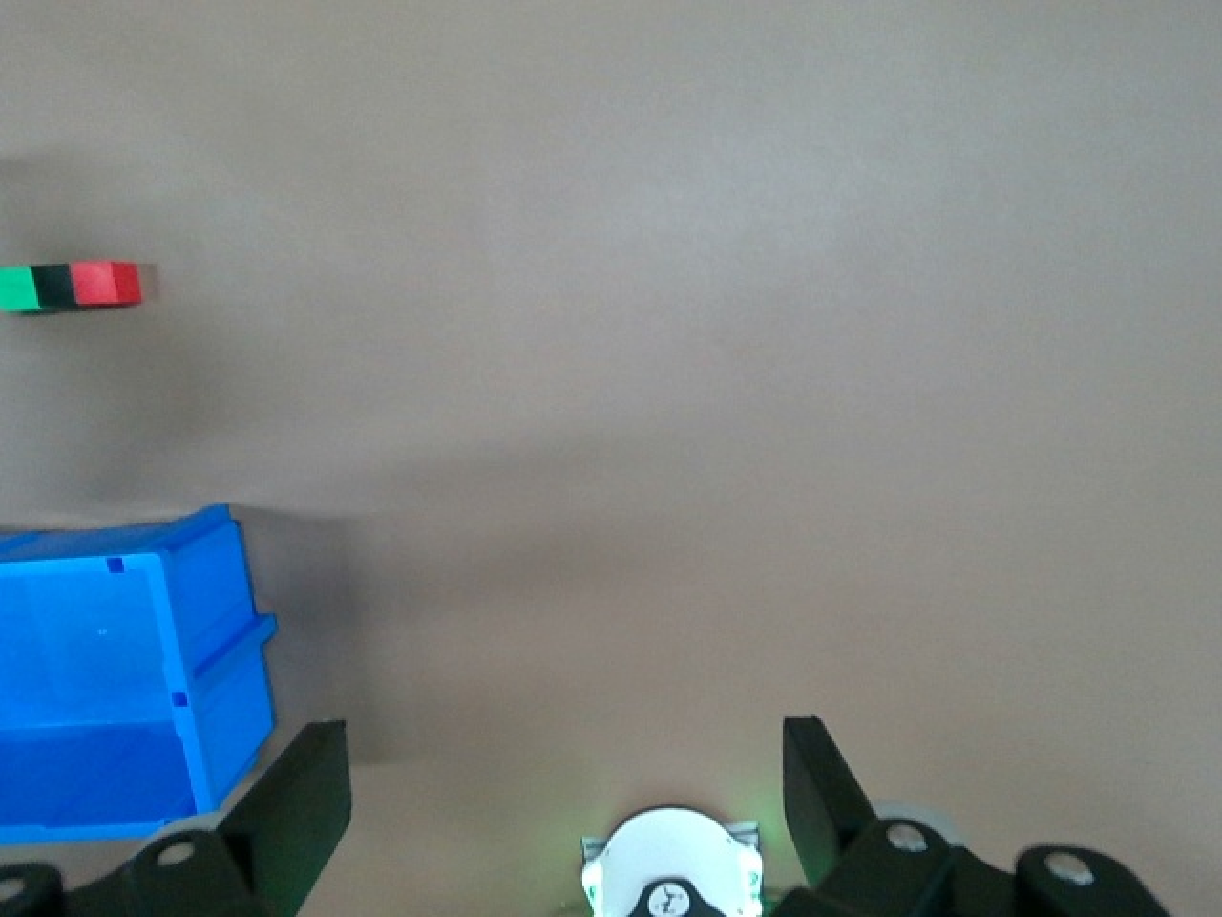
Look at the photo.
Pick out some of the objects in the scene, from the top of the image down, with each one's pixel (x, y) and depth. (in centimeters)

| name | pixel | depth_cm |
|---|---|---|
| red cube | [94, 283] | 63.5 |
| green cube | [18, 293] | 63.4 |
| blue plastic bin | [134, 686] | 74.5 |

